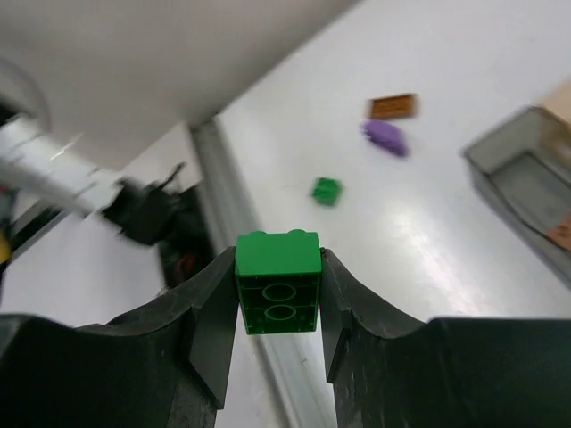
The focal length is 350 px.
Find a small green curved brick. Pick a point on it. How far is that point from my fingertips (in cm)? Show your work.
Where the fingertips would meet: pixel (279, 256), depth ≈ 14.9 cm
Small green curved brick: pixel (326, 193), depth ≈ 47.1 cm
Forward = object depth − fingertip depth = 47.1 − 14.9 = 32.2 cm
Right of the fingertips ≈ 5.0 cm
Down from the fingertips ≈ -4.3 cm
Straight-line distance = √(forward² + right² + down²) = √(32.2² + 5.0² + (-4.3)²) = 32.9 cm
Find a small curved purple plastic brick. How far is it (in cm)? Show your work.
Location: (384, 134)
Edges: (381, 146), (392, 125)
Size in pixels = √((392 − 381)² + (146 − 125)²) = 24 px
Real size ≈ 3.1 cm
Depth = focal length × real size ÷ size in pixels = 350 × 3.1 ÷ 24 = 45.2 cm
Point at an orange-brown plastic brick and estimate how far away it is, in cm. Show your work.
Location: (399, 106)
Edges: (370, 109), (414, 104)
Size in pixels = √((414 − 370)² + (109 − 104)²) = 44 px
Real size ≈ 6.1 cm
Depth = focal length × real size ÷ size in pixels = 350 × 6.1 ÷ 44 = 48.5 cm
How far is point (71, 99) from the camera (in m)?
0.63
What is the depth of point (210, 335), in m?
0.09
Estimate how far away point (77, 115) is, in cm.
65.7
